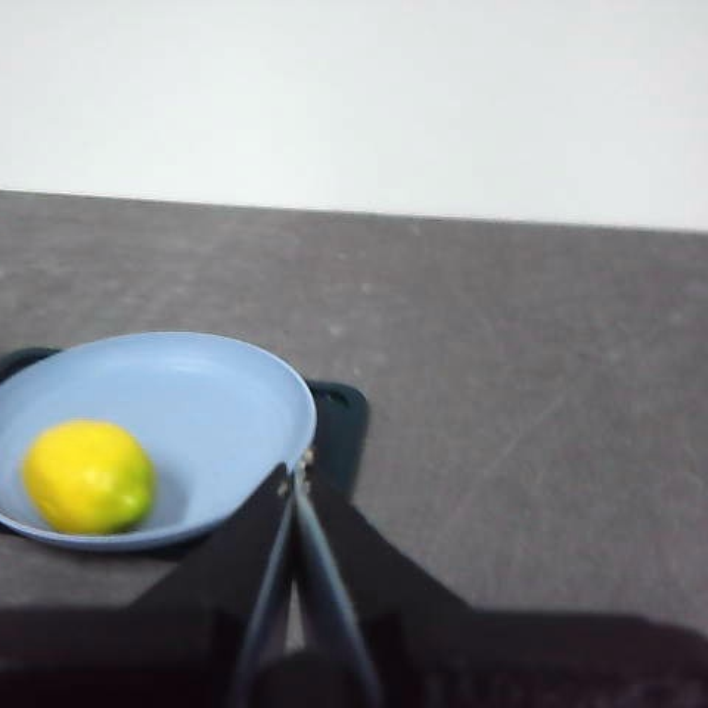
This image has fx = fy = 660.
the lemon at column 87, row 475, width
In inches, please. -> Around 2.4 in
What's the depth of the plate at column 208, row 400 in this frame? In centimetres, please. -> Around 43.0 cm
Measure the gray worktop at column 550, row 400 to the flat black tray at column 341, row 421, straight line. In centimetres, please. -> Around 14.4 cm
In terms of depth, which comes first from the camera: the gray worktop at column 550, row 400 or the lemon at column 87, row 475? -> The lemon
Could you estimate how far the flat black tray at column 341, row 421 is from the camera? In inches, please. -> Around 16.6 in
